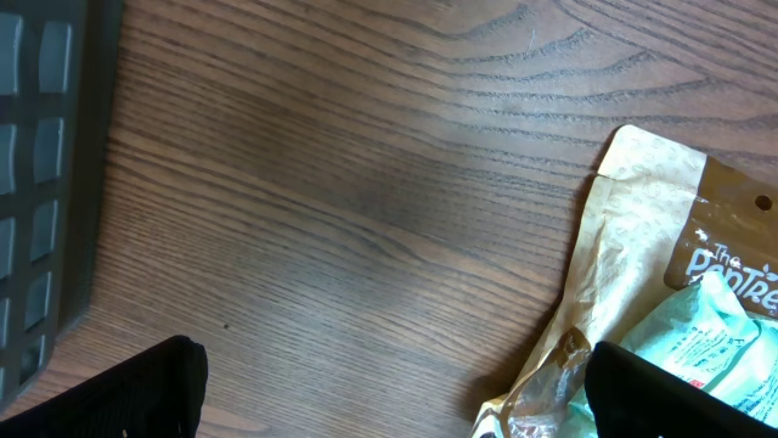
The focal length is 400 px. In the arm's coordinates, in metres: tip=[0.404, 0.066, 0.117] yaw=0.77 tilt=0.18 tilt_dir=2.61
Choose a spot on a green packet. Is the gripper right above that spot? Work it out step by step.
Green packet: pixel (709, 341)
Going straight down, the gripper lands at: (399, 218)
Gap right in the picture ~ 0.127 m
Gap up in the picture ~ -0.031 m
Picture right, in the arm's axes = (cos(yaw), sin(yaw)) = (cos(0.77), sin(0.77)) = (0.718, 0.696)
Picture up, in the arm's axes = (-sin(yaw), cos(yaw)) = (-0.696, 0.718)
Move = gap right * picture right + gap up * picture up = 0.127 * (0.718, 0.696) + (-0.031) * (-0.696, 0.718) = (0.113, 0.066) m
Goal = tip + move = (0.404, 0.066) + (0.113, 0.066) = (0.517, 0.132) m
Distance to move = sqrt(0.113**2 + 0.066**2) = 0.131 m
Lined up (within 0.02 m)? 0.131 >= 0.02, so no
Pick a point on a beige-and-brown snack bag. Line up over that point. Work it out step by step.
Beige-and-brown snack bag: pixel (678, 220)
Going straight down, the gripper lands at: (399, 218)
Gap right in the picture ~ 0.134 m
Gap up in the picture ~ 0.008 m
Picture right, in the arm's axes = (cos(yaw), sin(yaw)) = (cos(0.77), sin(0.77)) = (0.718, 0.696)
Picture up, in the arm's axes = (-sin(yaw), cos(yaw)) = (-0.696, 0.718)
Move = gap right * picture right + gap up * picture up = 0.134 * (0.718, 0.696) + 0.008 * (-0.696, 0.718) = (0.091, 0.099) m
Goal = tip + move = (0.404, 0.066) + (0.091, 0.099) = (0.495, 0.165) m
Distance to move = sqrt(0.091**2 + 0.099**2) = 0.134 m
Lined up before moving (within 0.02 m)? 0.134 >= 0.02, so no
